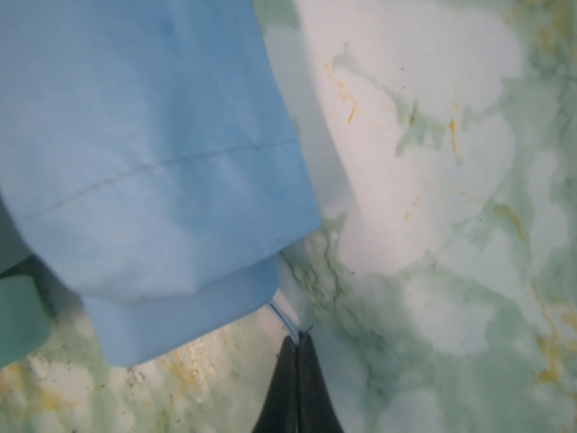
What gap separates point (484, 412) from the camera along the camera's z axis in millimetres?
104

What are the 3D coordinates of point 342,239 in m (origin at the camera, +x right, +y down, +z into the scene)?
(0.022, 0.008, 0.098)

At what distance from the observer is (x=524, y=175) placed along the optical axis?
0.097 metres

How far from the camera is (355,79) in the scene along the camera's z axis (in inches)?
3.68

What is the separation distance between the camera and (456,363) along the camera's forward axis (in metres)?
0.102

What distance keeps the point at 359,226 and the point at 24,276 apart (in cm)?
11.7

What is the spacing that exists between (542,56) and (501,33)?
0.019 m

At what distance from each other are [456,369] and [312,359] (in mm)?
68

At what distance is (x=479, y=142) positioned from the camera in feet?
0.315

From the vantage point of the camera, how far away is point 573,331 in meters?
0.102

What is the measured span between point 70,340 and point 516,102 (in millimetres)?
199

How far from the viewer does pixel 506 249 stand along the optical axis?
99 mm

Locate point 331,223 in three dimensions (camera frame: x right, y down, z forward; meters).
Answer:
(0.017, 0.002, 0.097)

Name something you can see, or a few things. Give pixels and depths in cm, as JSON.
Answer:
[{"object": "sleeve", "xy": [115, 131], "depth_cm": 5.2}]

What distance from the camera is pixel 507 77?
0.310ft
